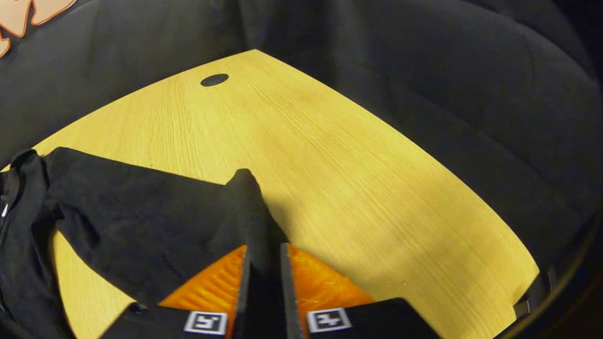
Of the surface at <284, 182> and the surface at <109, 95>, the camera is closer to the surface at <284, 182>.
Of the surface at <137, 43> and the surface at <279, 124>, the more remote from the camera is the surface at <137, 43>.
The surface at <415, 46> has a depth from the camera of 49.2 centimetres.
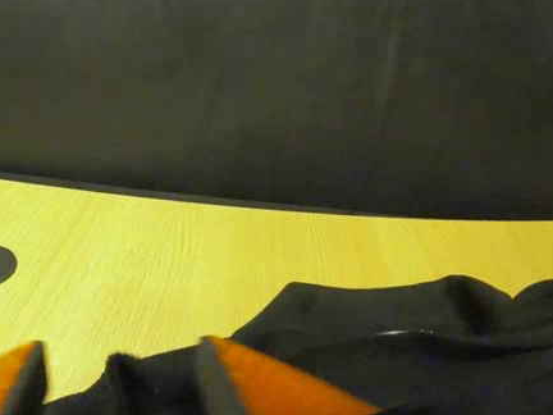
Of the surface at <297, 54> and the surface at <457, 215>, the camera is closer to the surface at <297, 54>.
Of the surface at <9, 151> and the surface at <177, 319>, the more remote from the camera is the surface at <9, 151>.
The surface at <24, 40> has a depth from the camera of 30.9 centimetres.
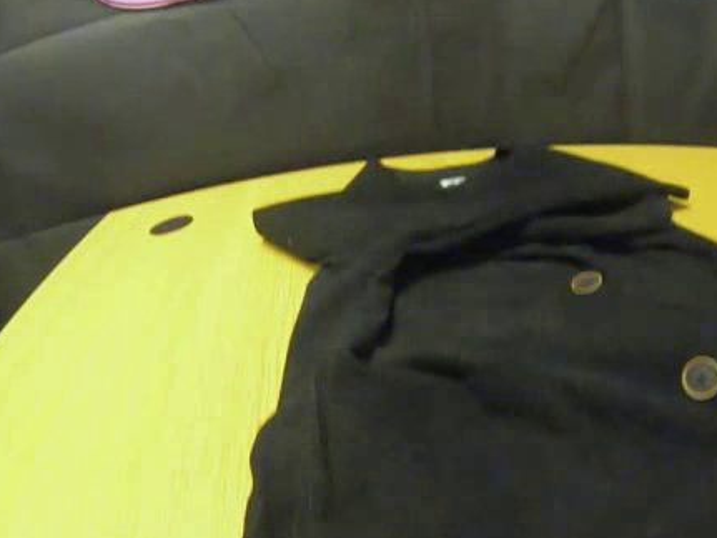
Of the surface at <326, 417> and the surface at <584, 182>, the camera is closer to the surface at <326, 417>.
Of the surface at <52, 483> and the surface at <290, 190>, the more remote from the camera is the surface at <290, 190>.
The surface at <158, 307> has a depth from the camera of 41.1 centimetres.
